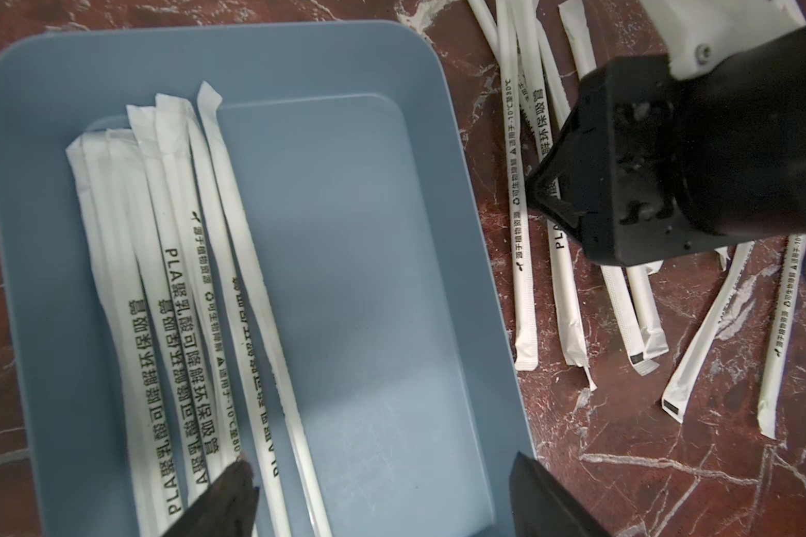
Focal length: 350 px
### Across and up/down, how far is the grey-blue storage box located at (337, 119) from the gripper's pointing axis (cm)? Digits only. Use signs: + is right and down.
[-2.5, -7.4]

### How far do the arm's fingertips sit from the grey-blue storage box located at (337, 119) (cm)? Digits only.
16.9

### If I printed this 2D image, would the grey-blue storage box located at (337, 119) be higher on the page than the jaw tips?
yes

